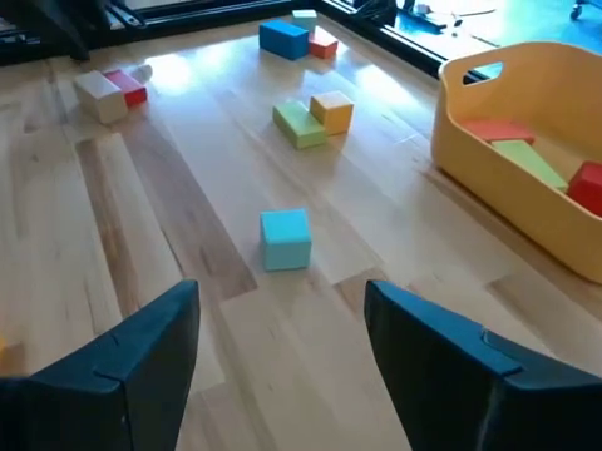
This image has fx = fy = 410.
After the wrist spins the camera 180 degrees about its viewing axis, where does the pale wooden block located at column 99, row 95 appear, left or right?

right

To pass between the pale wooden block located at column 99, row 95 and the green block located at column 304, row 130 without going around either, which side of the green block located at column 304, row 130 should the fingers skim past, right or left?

left

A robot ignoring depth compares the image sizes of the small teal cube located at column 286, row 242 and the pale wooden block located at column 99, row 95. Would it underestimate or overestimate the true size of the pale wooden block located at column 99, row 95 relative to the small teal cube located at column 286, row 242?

underestimate

